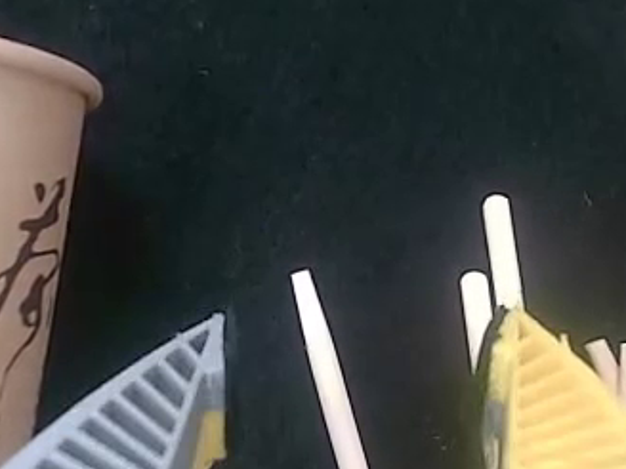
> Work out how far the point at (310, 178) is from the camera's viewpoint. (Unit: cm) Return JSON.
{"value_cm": 18.7}
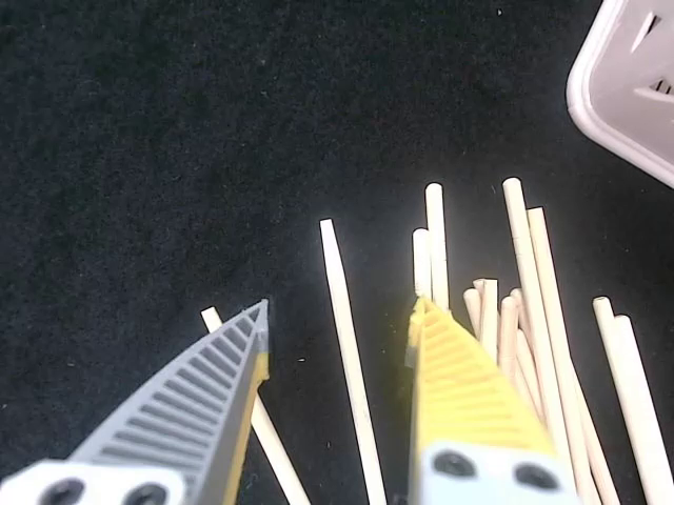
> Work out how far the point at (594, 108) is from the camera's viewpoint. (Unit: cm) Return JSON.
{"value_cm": 16.9}
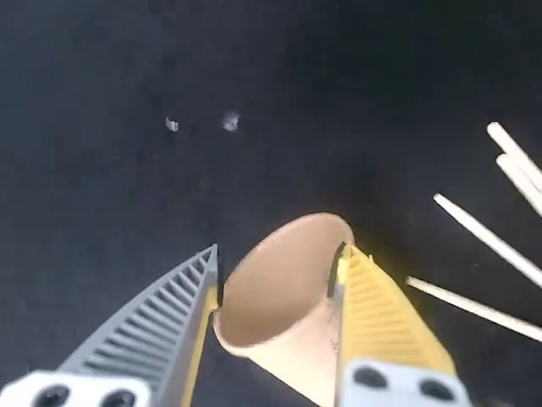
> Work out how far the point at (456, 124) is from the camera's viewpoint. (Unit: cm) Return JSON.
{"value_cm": 17.5}
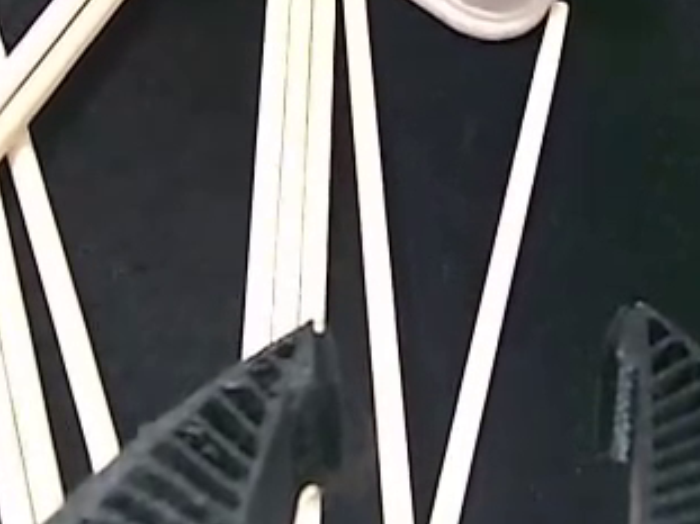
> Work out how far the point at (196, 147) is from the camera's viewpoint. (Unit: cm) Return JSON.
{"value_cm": 22.5}
